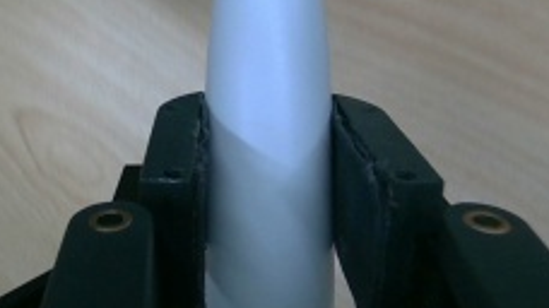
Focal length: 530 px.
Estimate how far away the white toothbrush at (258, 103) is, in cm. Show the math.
Real size ≈ 2.2 cm
Edges: (208, 103), (328, 103)
Size in the image = 328 - 208 = 120 px
Distance from the camera = focal length * real size / size in the image = 530 * 2.2 / 120 = 9.7 cm
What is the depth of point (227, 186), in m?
0.091
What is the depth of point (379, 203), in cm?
7.4
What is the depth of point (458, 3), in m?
0.200
